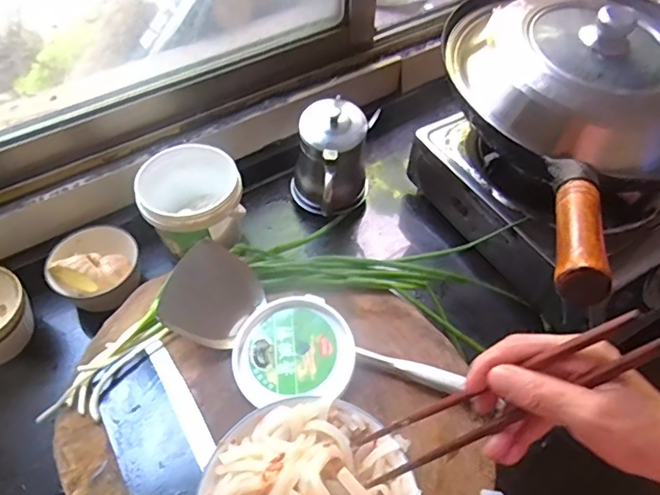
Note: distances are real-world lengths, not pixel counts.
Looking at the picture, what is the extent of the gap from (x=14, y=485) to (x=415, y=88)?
2.525 feet

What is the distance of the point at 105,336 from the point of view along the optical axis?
1.845ft

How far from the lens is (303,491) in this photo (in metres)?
0.43

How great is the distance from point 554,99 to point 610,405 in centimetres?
34.6

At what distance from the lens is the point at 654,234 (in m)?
0.71

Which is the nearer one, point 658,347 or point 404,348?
point 658,347

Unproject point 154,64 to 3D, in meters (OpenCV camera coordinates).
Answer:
(-0.289, -0.302, 0.862)

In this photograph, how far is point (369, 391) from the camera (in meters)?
0.54

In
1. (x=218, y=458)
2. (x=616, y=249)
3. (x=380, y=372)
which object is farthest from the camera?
(x=616, y=249)

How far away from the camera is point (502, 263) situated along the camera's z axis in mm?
673

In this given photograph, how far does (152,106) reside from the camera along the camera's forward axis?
0.76 meters

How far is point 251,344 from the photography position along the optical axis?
0.55m

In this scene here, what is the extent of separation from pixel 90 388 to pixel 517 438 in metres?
0.41

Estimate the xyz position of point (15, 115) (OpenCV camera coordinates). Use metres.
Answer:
(-0.441, -0.185, 0.734)

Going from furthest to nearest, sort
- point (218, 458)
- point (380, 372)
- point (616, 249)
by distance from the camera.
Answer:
1. point (616, 249)
2. point (380, 372)
3. point (218, 458)

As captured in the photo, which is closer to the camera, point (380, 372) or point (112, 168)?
point (380, 372)

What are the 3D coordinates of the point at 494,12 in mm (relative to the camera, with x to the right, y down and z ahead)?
(201, -287, 637)

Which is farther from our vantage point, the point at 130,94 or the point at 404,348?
the point at 130,94

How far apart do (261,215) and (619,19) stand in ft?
1.66

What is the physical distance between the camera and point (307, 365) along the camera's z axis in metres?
0.54

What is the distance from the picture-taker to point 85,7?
0.97 meters

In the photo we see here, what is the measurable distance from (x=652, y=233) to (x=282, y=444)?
574 millimetres

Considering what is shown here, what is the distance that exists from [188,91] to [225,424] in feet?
1.62
